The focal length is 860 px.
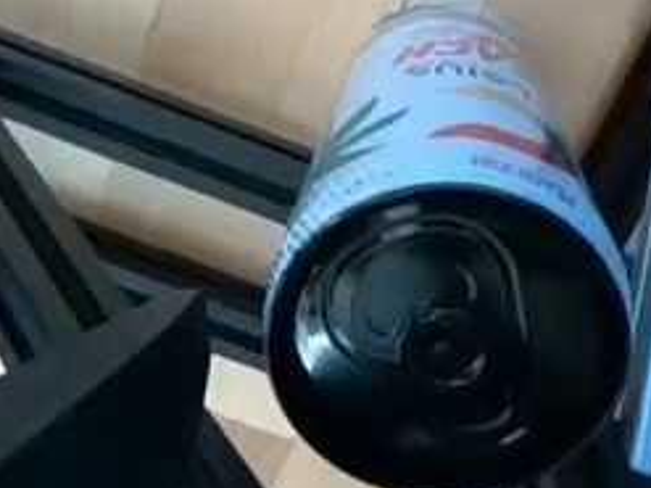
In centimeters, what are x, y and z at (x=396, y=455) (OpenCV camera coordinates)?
(1.2, 3.4, 14.1)

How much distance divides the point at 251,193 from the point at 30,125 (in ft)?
0.24

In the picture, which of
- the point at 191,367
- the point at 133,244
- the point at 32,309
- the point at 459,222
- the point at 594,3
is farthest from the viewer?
the point at 133,244

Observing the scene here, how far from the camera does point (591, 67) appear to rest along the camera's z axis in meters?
0.26

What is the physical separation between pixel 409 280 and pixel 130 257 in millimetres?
183

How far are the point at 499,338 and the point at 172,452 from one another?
0.189 feet

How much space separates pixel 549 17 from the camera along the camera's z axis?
10.14 inches

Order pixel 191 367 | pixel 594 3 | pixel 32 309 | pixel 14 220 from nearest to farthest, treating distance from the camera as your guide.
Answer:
pixel 191 367, pixel 32 309, pixel 14 220, pixel 594 3

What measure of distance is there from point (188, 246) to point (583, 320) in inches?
7.40

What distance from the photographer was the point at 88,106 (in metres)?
0.27

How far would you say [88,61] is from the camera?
28.0 cm

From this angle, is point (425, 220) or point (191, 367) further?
point (425, 220)

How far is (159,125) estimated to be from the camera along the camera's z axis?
0.27 metres

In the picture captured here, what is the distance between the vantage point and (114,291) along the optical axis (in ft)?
0.59

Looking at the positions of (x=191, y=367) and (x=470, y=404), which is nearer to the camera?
(x=191, y=367)

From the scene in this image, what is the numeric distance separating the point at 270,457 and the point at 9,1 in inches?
7.47

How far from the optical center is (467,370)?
136 mm

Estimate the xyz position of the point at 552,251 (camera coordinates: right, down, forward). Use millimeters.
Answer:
(35, 1, 131)

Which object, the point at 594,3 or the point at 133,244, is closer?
the point at 594,3

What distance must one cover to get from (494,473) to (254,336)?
17.1 cm

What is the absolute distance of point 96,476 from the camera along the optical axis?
0.08 m

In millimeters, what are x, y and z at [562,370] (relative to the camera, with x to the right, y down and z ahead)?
(38, 20, 136)

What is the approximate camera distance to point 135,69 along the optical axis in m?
0.28
